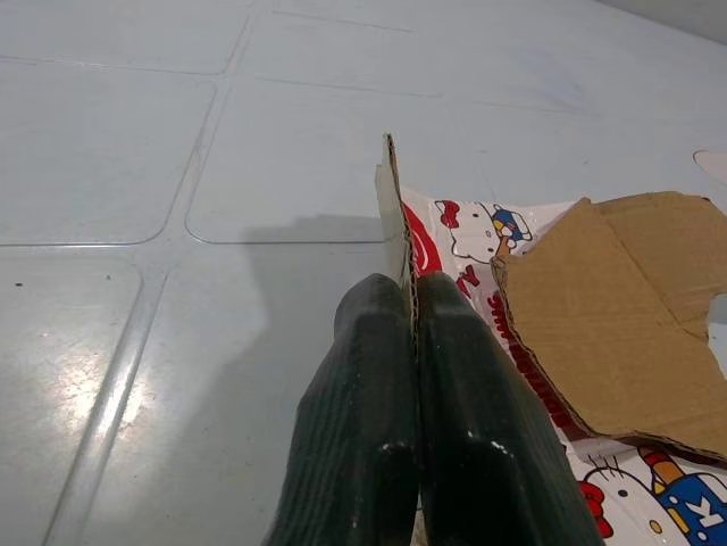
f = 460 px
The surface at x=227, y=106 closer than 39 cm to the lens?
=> yes
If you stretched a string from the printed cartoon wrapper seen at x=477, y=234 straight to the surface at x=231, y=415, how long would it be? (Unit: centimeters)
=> 9.8 cm
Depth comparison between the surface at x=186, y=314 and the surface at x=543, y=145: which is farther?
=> the surface at x=543, y=145
